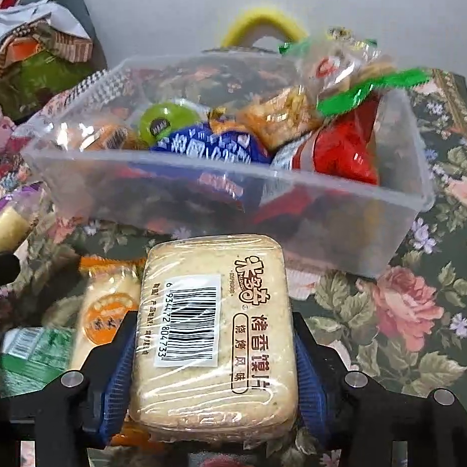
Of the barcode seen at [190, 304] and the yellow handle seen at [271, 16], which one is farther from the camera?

yellow handle

